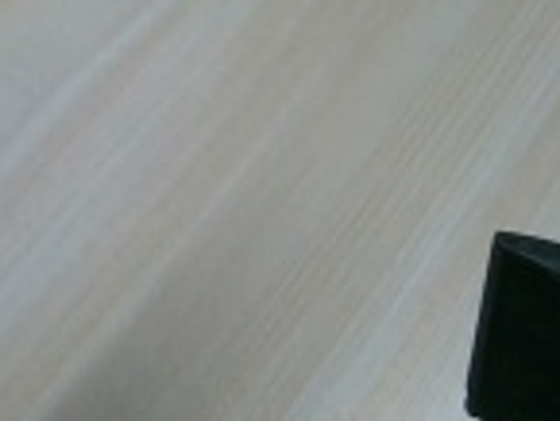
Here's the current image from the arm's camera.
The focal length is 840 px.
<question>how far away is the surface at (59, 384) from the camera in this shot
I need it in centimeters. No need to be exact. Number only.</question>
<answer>16</answer>
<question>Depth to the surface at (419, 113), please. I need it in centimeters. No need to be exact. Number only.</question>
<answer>22</answer>
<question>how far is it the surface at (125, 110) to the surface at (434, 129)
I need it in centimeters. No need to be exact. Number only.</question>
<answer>8</answer>
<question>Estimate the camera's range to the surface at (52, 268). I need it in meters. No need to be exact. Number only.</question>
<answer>0.17</answer>
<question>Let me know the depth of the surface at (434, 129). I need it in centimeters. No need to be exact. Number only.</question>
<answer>22</answer>
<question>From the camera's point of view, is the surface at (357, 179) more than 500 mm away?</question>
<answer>no</answer>
